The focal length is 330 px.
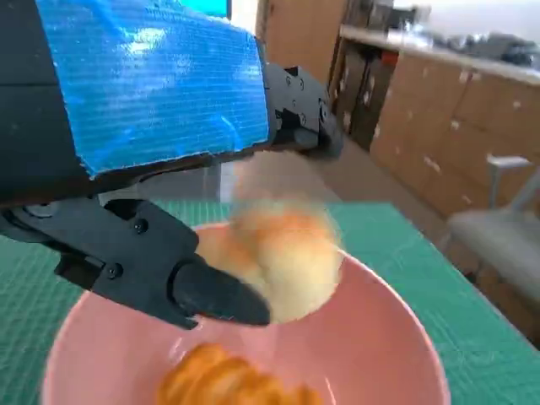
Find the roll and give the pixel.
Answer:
[287, 254]

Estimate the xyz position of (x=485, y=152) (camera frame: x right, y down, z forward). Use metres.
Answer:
(1.123, -0.271, 1.699)

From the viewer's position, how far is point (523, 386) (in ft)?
0.901

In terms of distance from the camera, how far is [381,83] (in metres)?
2.566

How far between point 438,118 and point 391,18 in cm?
120.4

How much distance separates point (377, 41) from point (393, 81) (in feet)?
1.275

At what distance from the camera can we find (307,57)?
282.4cm

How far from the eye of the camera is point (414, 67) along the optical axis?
218.3cm

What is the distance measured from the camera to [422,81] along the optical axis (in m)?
2.120

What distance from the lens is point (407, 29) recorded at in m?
2.616

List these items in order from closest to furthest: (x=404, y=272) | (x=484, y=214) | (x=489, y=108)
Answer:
(x=404, y=272), (x=484, y=214), (x=489, y=108)

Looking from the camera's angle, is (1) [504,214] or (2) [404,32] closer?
(1) [504,214]

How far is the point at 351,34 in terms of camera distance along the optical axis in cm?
274.8

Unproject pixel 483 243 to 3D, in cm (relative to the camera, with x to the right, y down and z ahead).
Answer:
(70.2, 12.7, 107.2)

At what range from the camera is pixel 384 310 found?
219mm

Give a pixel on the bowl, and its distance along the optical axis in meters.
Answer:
[396,313], 0.210 meters

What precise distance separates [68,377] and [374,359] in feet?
0.572

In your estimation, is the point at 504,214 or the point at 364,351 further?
the point at 504,214

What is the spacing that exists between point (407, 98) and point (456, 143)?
541 mm
